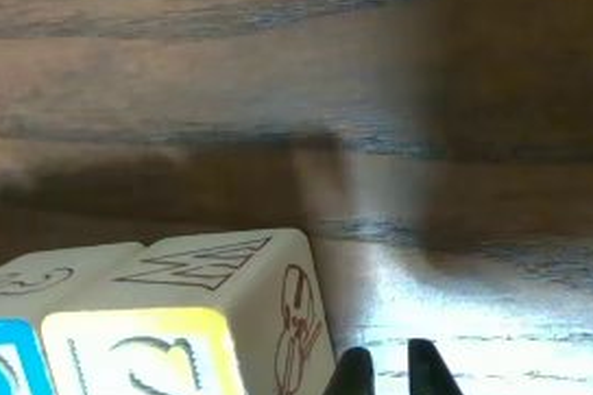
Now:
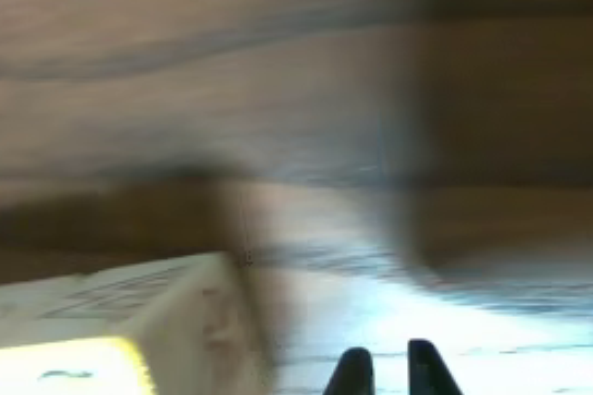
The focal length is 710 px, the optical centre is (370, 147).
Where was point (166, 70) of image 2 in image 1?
[261, 32]
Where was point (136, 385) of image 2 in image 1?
[225, 356]
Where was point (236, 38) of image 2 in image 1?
[340, 0]
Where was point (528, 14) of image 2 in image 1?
out of view
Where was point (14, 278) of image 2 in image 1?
[75, 245]
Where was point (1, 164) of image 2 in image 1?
[72, 124]
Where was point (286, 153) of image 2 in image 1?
[383, 125]
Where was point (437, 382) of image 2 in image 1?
on the gripper
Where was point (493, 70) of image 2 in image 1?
out of view
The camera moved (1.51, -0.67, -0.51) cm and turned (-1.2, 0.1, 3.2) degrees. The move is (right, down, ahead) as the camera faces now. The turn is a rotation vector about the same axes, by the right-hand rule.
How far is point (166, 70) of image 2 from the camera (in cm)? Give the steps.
Match in image 1: (261, 32)
Lens distortion: small
Without the rotation = (261, 32) rotated by (1.2, -0.1, -3.2) degrees = (253, 23)
Parallax in x = 253 − 166 = 87 px
Pixels from centre = 253 − 370 = -117 px
Depth = (focal length × move right − pixels from centre × move ahead) / parallax = (710 × 1.51 − (-117) × (-0.51)) / 87 = (1072.1 − 59.67) / 87 = 1012.43 / 87 = 11.6 cm
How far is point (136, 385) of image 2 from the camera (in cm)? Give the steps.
Match in image 1: (225, 356)
Lens distortion: small
Without the rotation = (225, 356) rotated by (1.2, -0.1, -3.2) degrees = (236, 348)
Parallax in x = 236 − 136 = 100 px
Pixels from centre = 236 − 370 = -134 px
Depth = (focal length × move right − pixels from centre × move ahead) / parallax = (710 × 1.51 − (-134) × (-0.51)) / 100 = (1072.1 − 68.34) / 100 = 1003.76 / 100 = 10.0 cm
